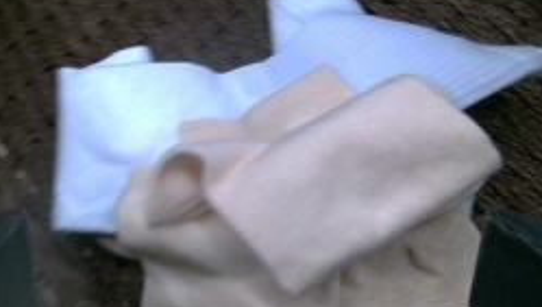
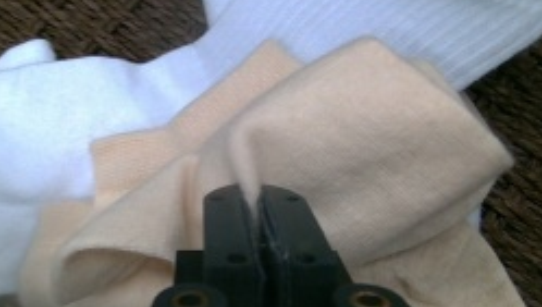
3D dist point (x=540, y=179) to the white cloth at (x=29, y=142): 171 mm
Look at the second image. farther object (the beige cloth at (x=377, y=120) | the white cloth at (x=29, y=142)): The white cloth
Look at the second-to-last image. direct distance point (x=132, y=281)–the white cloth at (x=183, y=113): 78 mm
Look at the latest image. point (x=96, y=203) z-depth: 142 mm
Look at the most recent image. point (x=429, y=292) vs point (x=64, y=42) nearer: Point (x=429, y=292)
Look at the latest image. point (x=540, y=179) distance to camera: 170 mm
